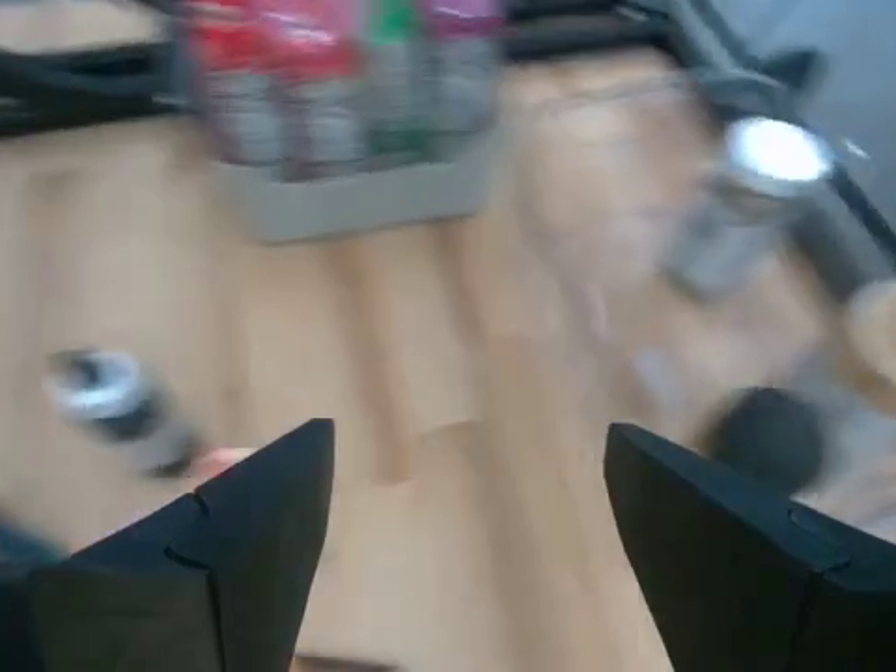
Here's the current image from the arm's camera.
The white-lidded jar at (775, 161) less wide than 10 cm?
Yes
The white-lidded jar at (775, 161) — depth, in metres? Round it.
0.31
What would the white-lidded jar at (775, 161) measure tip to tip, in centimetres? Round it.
11
